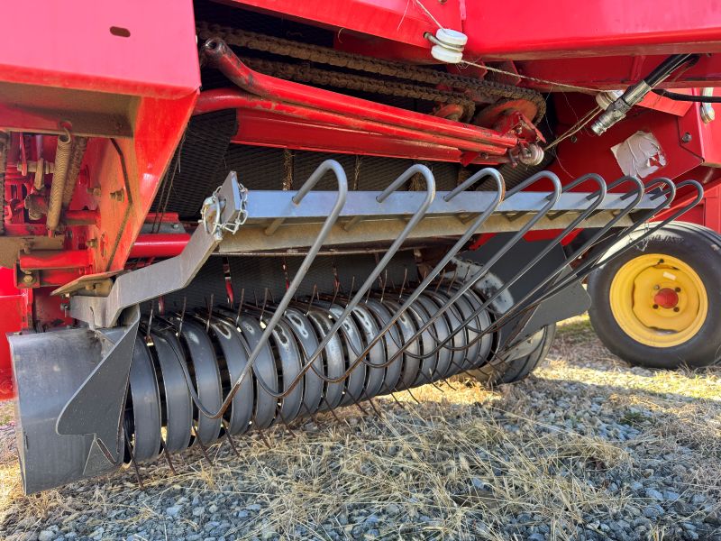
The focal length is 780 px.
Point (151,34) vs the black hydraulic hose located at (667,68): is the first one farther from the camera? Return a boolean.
False
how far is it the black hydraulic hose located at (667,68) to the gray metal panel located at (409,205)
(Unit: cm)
Between the black hydraulic hose located at (667,68) and the gray metal panel located at (409,205), the distance is 105cm.
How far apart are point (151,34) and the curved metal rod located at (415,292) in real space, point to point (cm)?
As the crow flies, point (151,34) to the curved metal rod located at (415,292) is 98cm.
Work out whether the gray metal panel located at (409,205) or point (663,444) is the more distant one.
Comparing how far the gray metal panel located at (409,205) and point (663,444) are from the camera, the farther is point (663,444).
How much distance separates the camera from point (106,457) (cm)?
Along the camera's viewing axis, point (106,457) is 242cm out.
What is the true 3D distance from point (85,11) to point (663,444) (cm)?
The vector from point (85,11) to point (663,444) has a length of 264cm.
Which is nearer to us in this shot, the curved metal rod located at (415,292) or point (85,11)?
Checking the curved metal rod located at (415,292) against point (85,11), the one with less depth is point (85,11).
